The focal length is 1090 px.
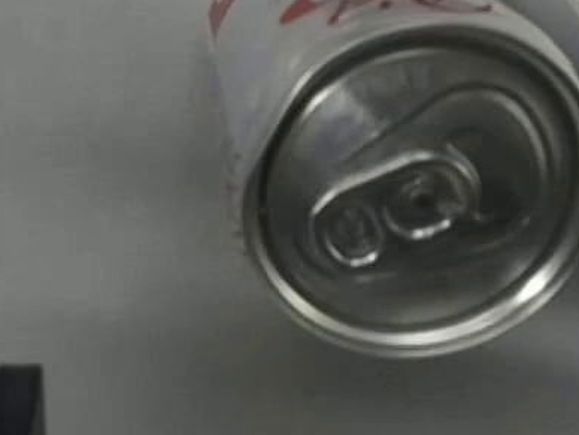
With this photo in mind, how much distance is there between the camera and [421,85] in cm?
16.2

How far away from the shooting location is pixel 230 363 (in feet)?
0.954

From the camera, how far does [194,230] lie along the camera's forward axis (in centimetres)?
27.5

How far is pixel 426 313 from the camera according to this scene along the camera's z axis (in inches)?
6.99

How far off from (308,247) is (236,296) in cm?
11.5

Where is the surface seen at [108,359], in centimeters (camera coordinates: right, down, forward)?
(-4.8, 3.8, 28.7)

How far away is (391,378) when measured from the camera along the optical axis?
297mm

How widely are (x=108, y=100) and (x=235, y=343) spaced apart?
0.073 meters

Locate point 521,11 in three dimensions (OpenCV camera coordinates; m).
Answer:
(0.049, -0.044, 0.251)

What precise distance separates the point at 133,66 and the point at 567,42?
9.7cm

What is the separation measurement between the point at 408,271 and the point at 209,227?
0.356 ft

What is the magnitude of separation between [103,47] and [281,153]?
10.4 centimetres

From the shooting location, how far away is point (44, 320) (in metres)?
0.281

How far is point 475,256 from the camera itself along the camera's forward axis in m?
0.174

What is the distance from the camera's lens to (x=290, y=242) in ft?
0.559

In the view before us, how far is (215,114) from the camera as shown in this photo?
10.37 inches

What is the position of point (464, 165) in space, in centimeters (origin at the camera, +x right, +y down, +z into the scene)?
(2.5, -0.7, 16.7)
